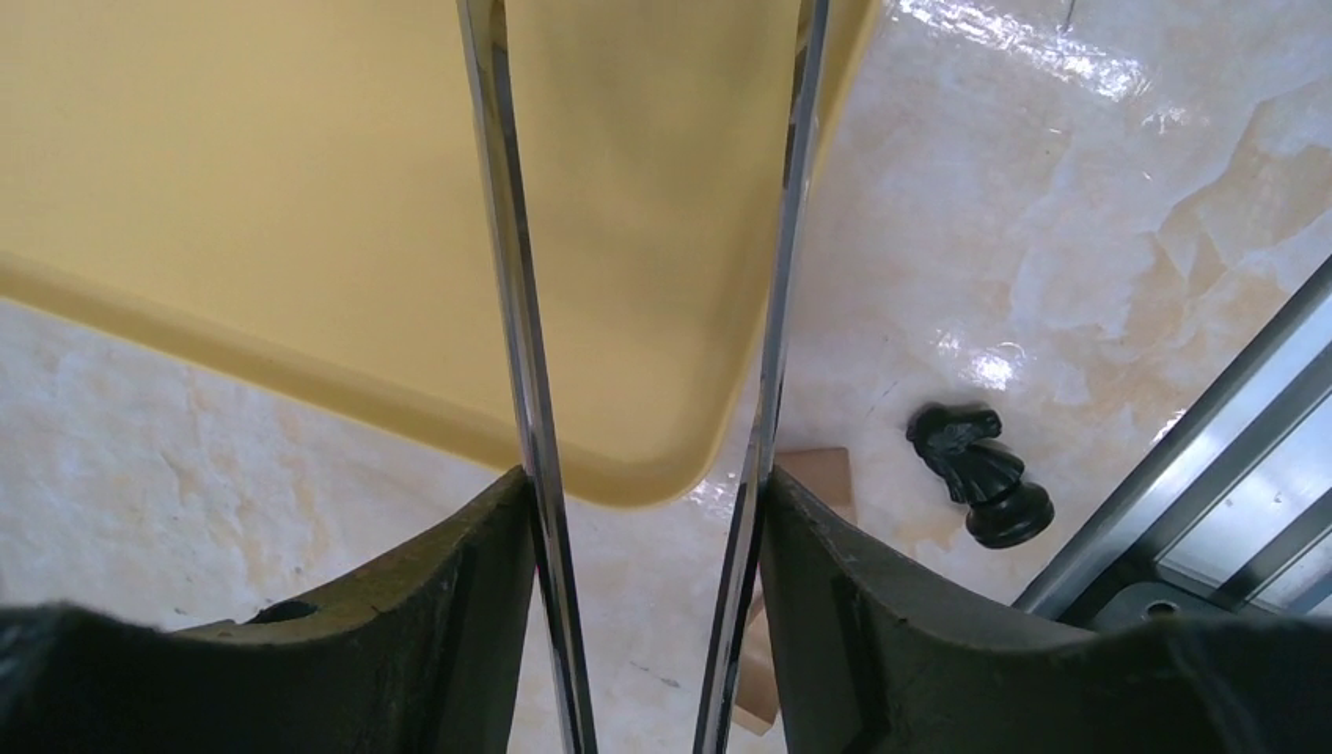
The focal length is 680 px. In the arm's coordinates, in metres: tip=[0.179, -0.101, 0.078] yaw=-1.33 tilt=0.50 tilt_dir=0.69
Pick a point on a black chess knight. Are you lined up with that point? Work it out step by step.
Black chess knight: pixel (974, 472)
Going straight down, the gripper lands at: (701, 365)
Gap right in the image ≈ 0.081 m
Gap up in the image ≈ -0.021 m
Image right, in the arm's axes = (cos(yaw), sin(yaw)) = (cos(-1.33), sin(-1.33)) = (0.238, -0.971)
Image up, in the arm's axes = (-sin(yaw), cos(yaw)) = (0.971, 0.238)
Move = gap right × image right + gap up × image up = 0.081 × (0.238, -0.971) + (-0.021) × (0.971, 0.238) = (-0.001, -0.084) m
Target = tip + move = (0.179, -0.101) + (-0.001, -0.084) = (0.178, -0.185) m
Distance to move = √((-0.001)² + (-0.084)²) = 0.084 m
Lined up (within 0.02 m)? 0.084 ≥ 0.02, so no
